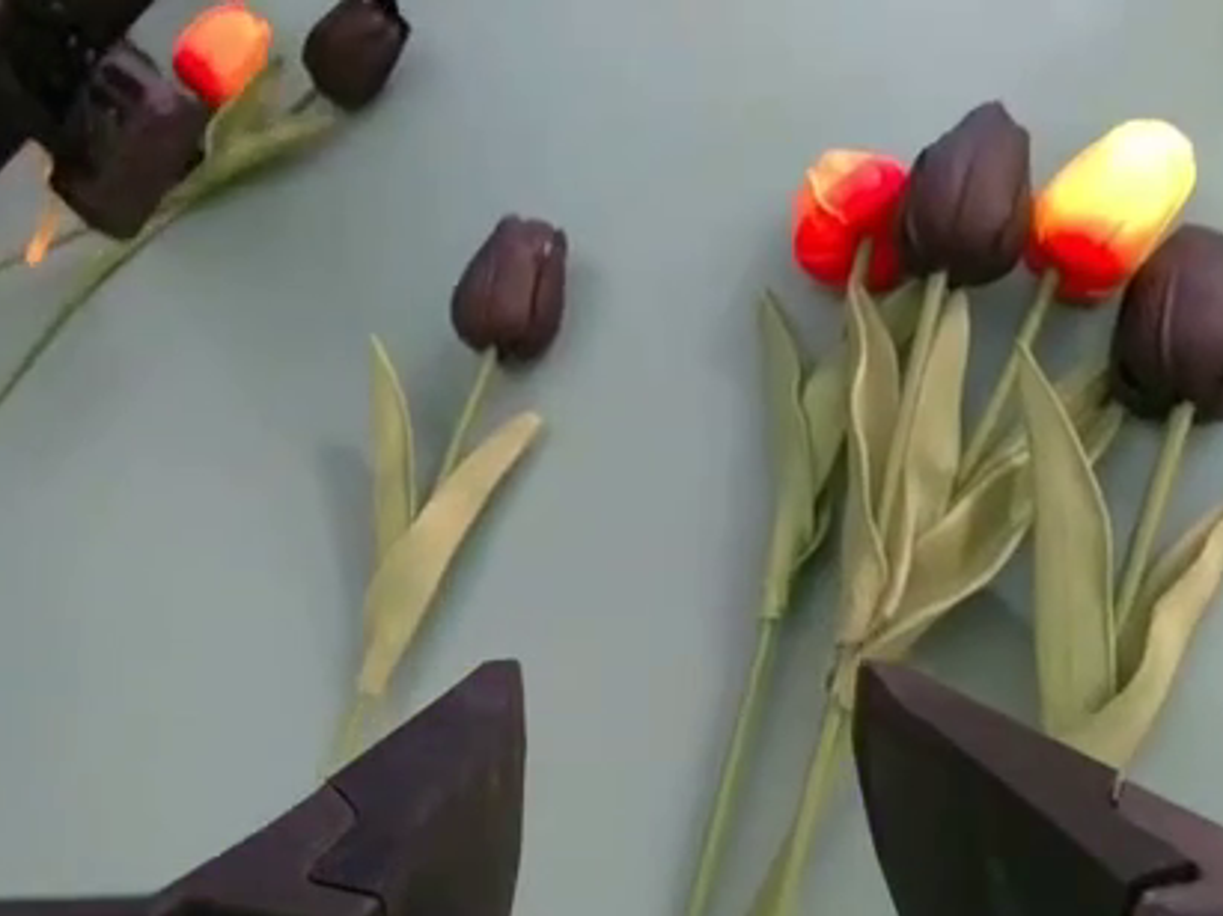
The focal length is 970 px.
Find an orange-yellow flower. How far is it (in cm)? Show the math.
Pixel: (1114, 197)
Opposite edges: (1054, 269), (1177, 132)
Size in pixels = sqrt((1177 - 1054)^2 + (269 - 132)^2) = 184 px
True size: about 4.4 cm
Depth = focal length * true size / size in pixels = 970 * 4.4 / 184 = 23.2 cm
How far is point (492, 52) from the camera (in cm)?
38.0
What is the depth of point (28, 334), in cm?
42.6
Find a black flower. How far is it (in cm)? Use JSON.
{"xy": [1200, 316], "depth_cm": 21.2}
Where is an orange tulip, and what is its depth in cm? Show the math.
Pixel: (849, 194)
Opposite edges: (847, 280), (851, 149)
Size in pixels = sqrt((851 - 847)^2 + (280 - 149)^2) = 131 px
True size: about 3.6 cm
Depth = focal length * true size / size in pixels = 970 * 3.6 / 131 = 26.7 cm
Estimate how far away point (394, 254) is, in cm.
35.8
